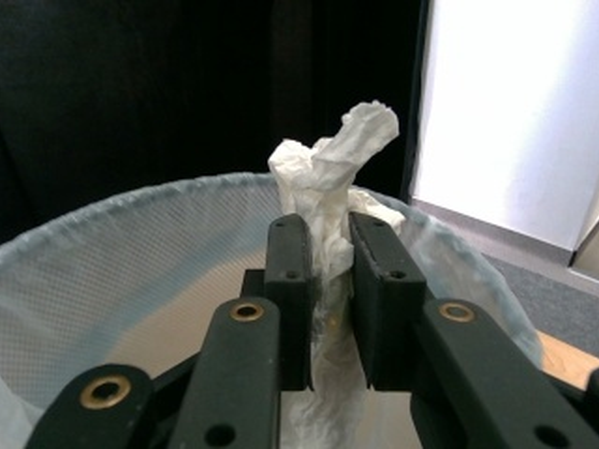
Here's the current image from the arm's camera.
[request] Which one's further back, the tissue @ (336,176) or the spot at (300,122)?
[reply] The spot at (300,122), it's more distant.
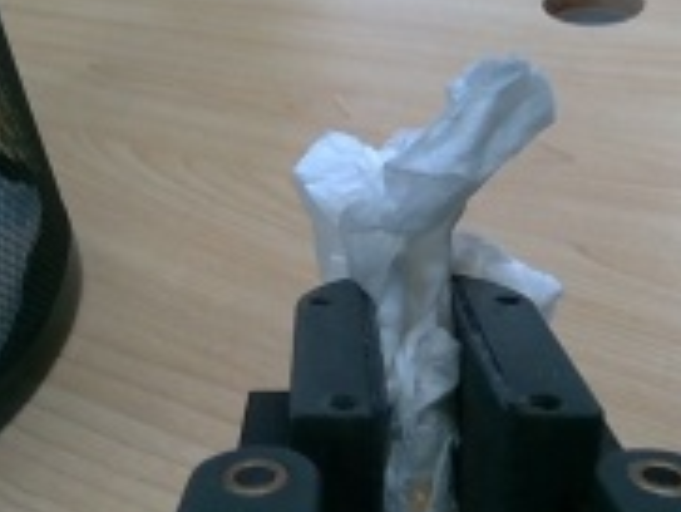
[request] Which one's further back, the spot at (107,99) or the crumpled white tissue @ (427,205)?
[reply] The spot at (107,99), it's more distant.
